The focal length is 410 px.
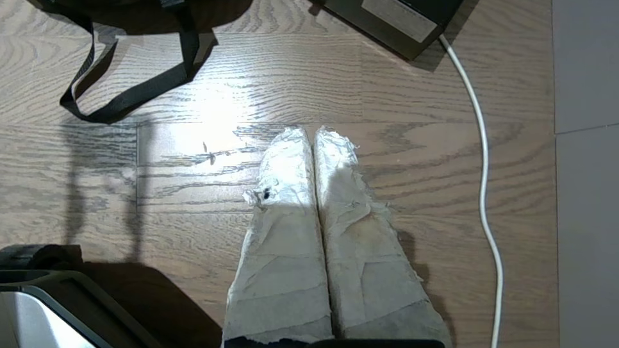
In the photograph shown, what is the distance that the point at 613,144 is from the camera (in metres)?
0.514

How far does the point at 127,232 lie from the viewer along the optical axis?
0.582 meters

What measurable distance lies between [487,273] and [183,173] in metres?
0.454

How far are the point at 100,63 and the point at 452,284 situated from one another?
1.968ft

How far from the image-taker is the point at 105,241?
22.85 inches

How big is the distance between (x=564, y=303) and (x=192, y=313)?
0.517m

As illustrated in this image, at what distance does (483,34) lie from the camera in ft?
1.994

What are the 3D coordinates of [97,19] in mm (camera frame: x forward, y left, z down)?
(551, 298, -217)

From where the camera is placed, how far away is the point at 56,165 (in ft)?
1.893

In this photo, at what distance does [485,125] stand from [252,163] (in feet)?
1.098

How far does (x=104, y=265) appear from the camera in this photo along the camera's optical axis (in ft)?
1.903

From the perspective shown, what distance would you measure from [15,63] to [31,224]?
24.1cm

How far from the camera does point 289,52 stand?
23.54 inches

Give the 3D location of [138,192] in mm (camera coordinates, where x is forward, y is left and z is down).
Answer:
(584, 251, 27)

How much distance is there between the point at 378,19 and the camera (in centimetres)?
53.6

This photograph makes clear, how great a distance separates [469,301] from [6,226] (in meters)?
0.679

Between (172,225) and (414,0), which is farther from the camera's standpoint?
(172,225)

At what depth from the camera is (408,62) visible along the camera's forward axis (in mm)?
605

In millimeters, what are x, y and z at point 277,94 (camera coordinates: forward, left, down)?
(596, 48, -115)

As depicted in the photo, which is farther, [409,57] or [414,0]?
[409,57]
